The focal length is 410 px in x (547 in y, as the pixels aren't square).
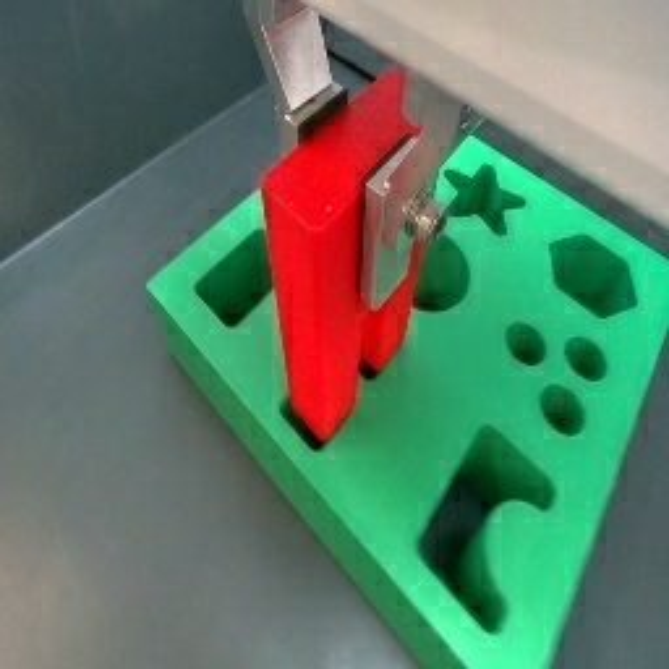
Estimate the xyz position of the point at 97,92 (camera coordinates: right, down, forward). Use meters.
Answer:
(-0.173, -0.137, 0.305)

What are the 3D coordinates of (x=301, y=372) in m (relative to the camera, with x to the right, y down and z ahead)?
(-0.010, 0.012, 0.165)

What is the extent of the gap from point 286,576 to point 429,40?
19.0cm

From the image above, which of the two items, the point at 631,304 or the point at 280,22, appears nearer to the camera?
the point at 280,22

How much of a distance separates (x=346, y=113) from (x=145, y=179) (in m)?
0.271

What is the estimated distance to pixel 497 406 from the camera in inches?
7.78

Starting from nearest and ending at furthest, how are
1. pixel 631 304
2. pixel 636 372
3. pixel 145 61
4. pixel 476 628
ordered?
pixel 476 628 < pixel 636 372 < pixel 631 304 < pixel 145 61

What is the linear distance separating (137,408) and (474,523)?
0.200 metres

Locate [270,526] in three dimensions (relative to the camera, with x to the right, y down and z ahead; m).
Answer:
(-0.030, 0.077, 0.216)

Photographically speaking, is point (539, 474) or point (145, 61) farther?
point (145, 61)

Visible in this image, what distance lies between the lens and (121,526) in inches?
8.39

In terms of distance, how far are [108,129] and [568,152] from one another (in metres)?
0.345

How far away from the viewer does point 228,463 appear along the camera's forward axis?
23.1 cm

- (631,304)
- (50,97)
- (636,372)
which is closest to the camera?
(636,372)

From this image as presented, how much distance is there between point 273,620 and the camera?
0.195 metres

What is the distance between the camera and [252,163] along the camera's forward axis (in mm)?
357

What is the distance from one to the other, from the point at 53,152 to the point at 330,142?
0.890 feet

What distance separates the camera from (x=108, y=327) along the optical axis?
27.1 centimetres

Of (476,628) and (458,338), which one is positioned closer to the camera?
(476,628)

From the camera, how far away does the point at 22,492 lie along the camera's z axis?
220 mm

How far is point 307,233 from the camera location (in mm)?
114

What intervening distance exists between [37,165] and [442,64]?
1.057ft

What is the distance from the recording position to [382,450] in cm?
18.5
